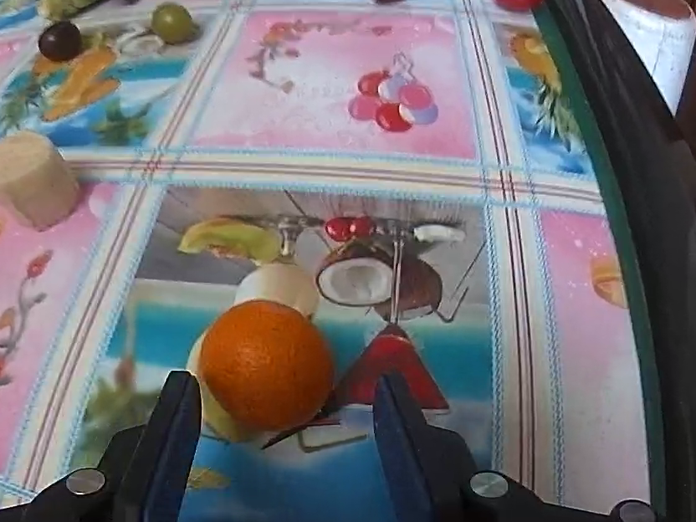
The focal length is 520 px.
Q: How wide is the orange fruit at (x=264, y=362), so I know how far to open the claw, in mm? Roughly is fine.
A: Around 34mm
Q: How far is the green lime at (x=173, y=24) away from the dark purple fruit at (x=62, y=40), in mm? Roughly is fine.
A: Around 75mm
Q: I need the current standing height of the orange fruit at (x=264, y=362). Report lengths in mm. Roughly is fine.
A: Around 34mm
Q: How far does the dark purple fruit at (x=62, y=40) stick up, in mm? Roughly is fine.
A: Around 19mm
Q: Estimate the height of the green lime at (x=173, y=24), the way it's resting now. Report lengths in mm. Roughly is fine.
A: Around 20mm
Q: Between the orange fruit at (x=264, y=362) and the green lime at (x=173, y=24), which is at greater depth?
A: The green lime
